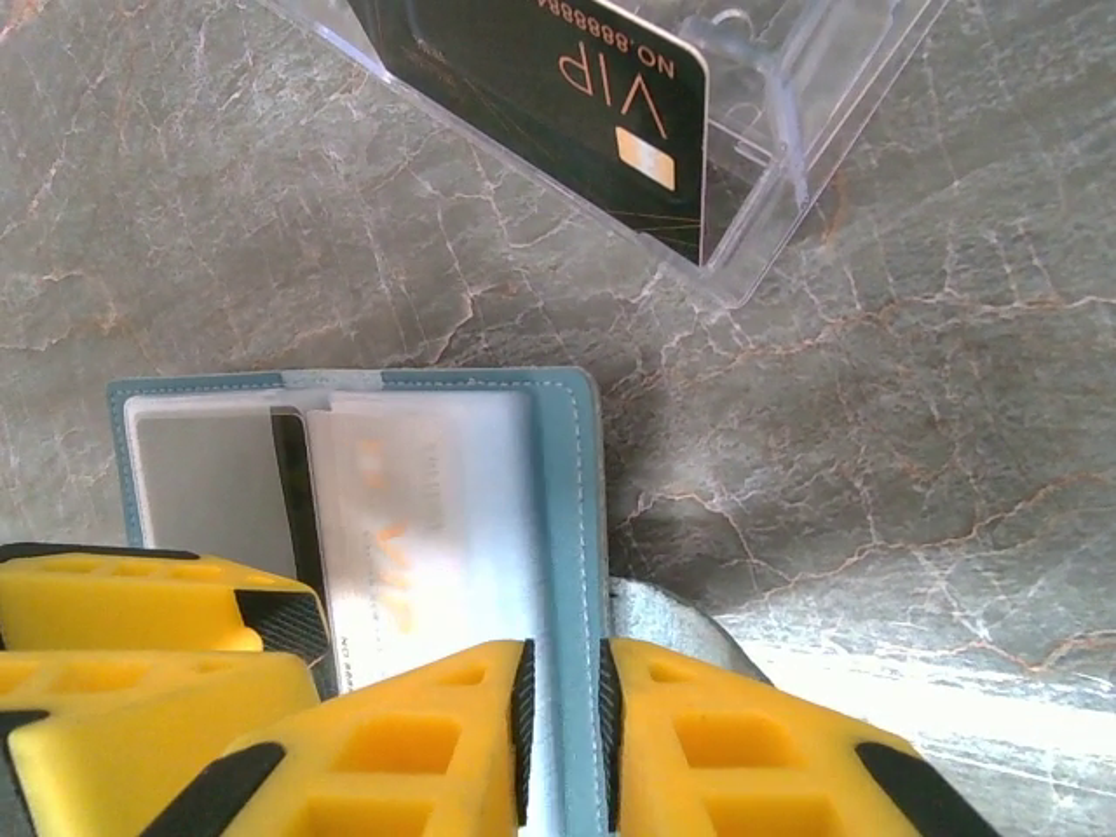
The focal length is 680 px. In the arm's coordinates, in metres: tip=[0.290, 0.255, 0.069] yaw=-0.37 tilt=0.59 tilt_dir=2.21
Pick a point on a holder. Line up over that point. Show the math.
Holder: pixel (571, 471)
Spot straight below the gripper: (693, 553)
Error right in the picture ≈ -0.020 m
Error up in the picture ≈ 0.018 m
Picture right, in the arm's axes = (cos(yaw), sin(yaw)) = (cos(-0.37), sin(-0.37)) = (0.932, -0.362)
Picture up, in the arm's axes = (-sin(yaw), cos(yaw)) = (0.362, 0.932)
Move = error right * picture right + error up * picture up = -0.020 * (0.932, -0.362) + 0.018 * (0.362, 0.932) = (-0.012, 0.024) m
Target = tip + move = (0.290, 0.255) + (-0.012, 0.024) = (0.278, 0.279) m
Distance to move = sqrt((-0.012)^2 + 0.024^2) = 0.027 m
Lined up already (within 0.02 m)? 0.027 >= 0.02, so no
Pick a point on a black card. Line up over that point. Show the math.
Black card: pixel (541, 79)
Spot straight below the gripper: (693, 553)
Error right in the picture ≈ -0.015 m
Error up in the picture ≈ 0.084 m
Picture right, in the arm's axes = (cos(yaw), sin(yaw)) = (cos(-0.37), sin(-0.37)) = (0.932, -0.362)
Picture up, in the arm's axes = (-sin(yaw), cos(yaw)) = (0.362, 0.932)
Move = error right * picture right + error up * picture up = -0.015 * (0.932, -0.362) + 0.084 * (0.362, 0.932) = (0.016, 0.084) m
Target = tip + move = (0.290, 0.255) + (0.016, 0.084) = (0.306, 0.339) m
Distance to move = sqrt(0.016^2 + 0.084^2) = 0.086 m
Lined up already (within 0.02 m)? 0.086 >= 0.02, so no
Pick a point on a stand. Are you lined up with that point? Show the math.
Stand: pixel (820, 105)
Spot straight below the gripper: (693, 553)
Error right in the picture ≈ 0.020 m
Error up in the picture ≈ 0.084 m
Picture right, in the arm's axes = (cos(yaw), sin(yaw)) = (cos(-0.37), sin(-0.37)) = (0.932, -0.362)
Picture up, in the arm's axes = (-sin(yaw), cos(yaw)) = (0.362, 0.932)
Move = error right * picture right + error up * picture up = 0.020 * (0.932, -0.362) + 0.084 * (0.362, 0.932) = (0.049, 0.071) m
Target = tip + move = (0.290, 0.255) + (0.049, 0.071) = (0.339, 0.326) m
Distance to move = sqrt(0.049^2 + 0.071^2) = 0.086 m
Lined up (within 0.02 m)? 0.086 >= 0.02, so no
